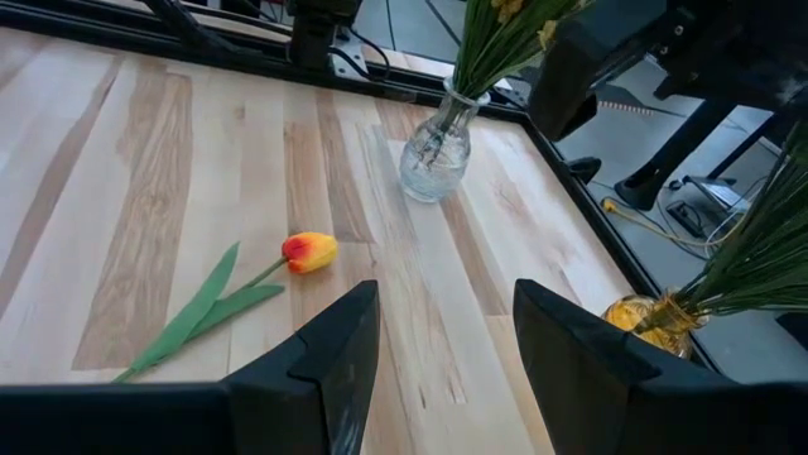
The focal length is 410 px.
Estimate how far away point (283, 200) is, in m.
0.412
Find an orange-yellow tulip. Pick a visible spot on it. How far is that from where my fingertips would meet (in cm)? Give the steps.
Where the fingertips would meet: at (450, 297), depth ~ 10.9 cm
Orange-yellow tulip: at (309, 248), depth ~ 34.6 cm
Forward = object depth - fingertip depth = 34.6 - 10.9 = 23.7 cm
Right of the fingertips ~ -9.6 cm
Down from the fingertips ~ -0.1 cm
Total distance = sqrt(forward**2 + right**2 + down**2) = sqrt(23.7**2 + (-9.6)**2 + (-0.1)**2) = 25.6 cm
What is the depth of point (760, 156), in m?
3.365
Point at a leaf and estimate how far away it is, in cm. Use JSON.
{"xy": [164, 346], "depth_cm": 27.4}
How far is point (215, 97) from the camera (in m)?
0.495
